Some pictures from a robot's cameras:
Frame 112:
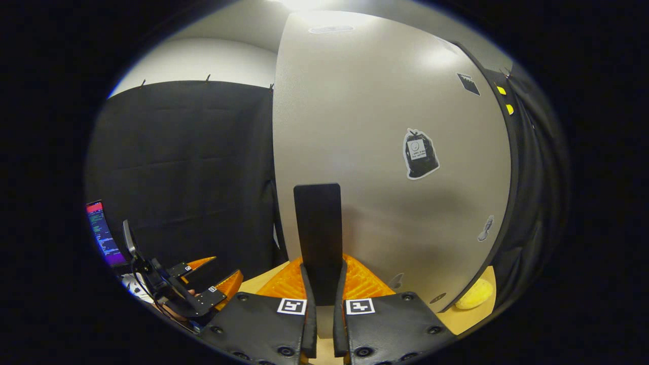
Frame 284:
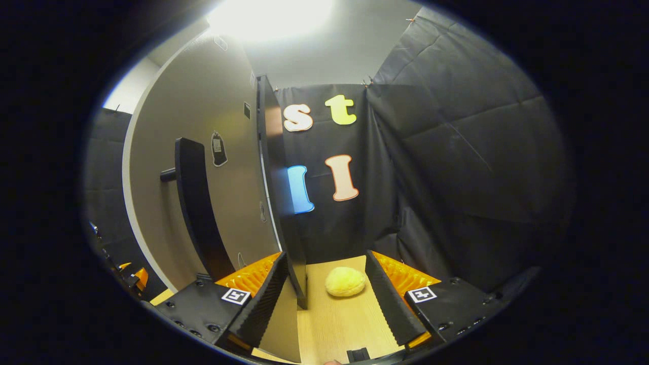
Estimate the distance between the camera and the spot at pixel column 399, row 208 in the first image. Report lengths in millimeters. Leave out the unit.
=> 132
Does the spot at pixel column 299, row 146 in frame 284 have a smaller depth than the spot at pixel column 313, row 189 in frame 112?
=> No.
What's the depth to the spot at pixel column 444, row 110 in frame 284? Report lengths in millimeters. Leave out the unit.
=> 385
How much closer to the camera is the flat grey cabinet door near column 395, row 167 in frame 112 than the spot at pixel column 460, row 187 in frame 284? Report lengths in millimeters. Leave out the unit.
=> 291
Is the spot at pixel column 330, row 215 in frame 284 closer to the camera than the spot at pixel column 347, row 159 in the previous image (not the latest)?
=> No.
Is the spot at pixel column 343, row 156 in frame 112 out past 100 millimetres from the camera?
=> Yes.
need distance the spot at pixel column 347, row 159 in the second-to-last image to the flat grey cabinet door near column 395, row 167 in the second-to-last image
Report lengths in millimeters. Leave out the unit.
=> 45
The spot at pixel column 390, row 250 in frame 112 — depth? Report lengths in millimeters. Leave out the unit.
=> 141
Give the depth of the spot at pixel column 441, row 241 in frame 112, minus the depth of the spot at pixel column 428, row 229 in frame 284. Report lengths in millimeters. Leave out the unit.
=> -579
